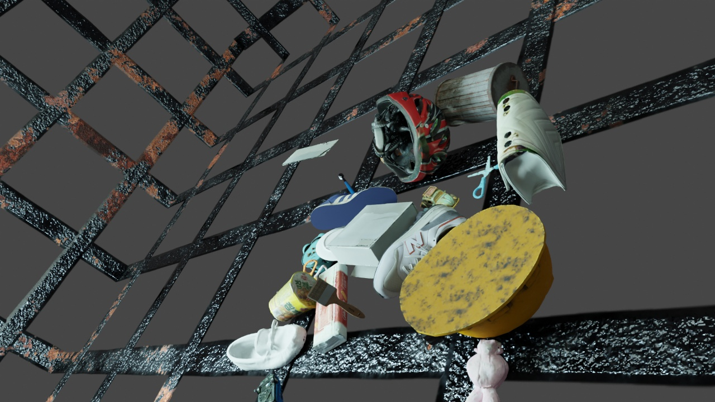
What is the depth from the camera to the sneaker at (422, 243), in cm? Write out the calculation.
Opposite edges: (450, 207), (376, 291)
Actual span parallel to the image plane ≈ 22.2 cm
Apparent span = √((450 − 376)² + (291 − 207)²) = 112 px
Focal length ≈ 510 px
Distance = focal length × actual span ÷ apparent span = 510 × 22.2 ÷ 112 = 101.1 cm
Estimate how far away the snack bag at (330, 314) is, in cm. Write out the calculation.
Opposite edges: (337, 263), (328, 351)
Actual span parallel to the image plane ≈ 20.1 cm
Apparent span = √((337 − 328)² + (351 − 263)²) = 88 px
Distance = focal length × actual span ÷ apparent span = 510 × 20.1 ÷ 88 = 116.5 cm
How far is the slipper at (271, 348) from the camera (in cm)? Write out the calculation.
Opposite edges: (235, 365), (304, 329)
Actual span parallel to the image plane ≈ 18.6 cm
Apparent span = √((304 − 235)² + (365 − 329)²) = 78 px
Distance = focal length × actual span ÷ apparent span = 510 × 18.6 ÷ 78 = 121.6 cm
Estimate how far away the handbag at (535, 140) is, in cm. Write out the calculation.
Opposite edges: (514, 89), (529, 204)
Actual span parallel to the image plane ≈ 22.3 cm
Apparent span = √((529 − 514)² + (204 − 89)²) = 116 px
Distance = focal length × actual span ÷ apparent span = 510 × 22.3 ÷ 116 = 98.0 cm
